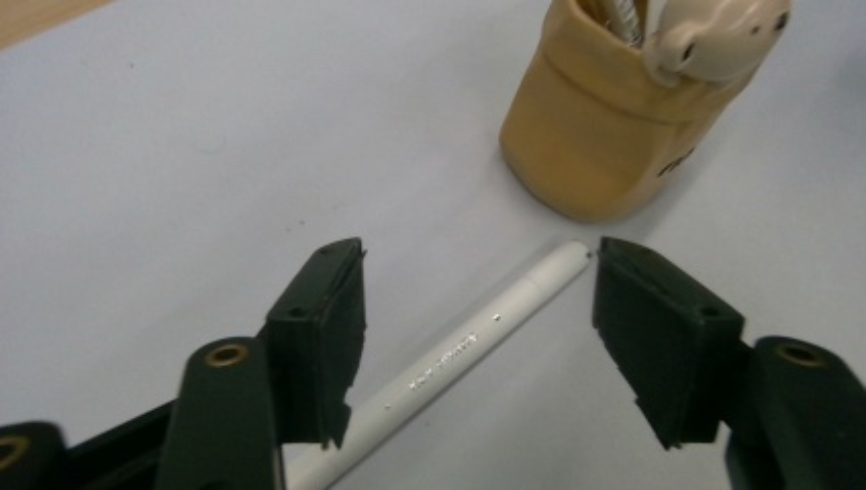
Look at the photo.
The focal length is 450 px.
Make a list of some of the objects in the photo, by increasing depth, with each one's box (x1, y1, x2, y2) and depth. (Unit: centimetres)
white pen: [288, 241, 590, 490]; 13.9 cm
tan ceramic pen holder: [500, 0, 752, 223]; 15.0 cm

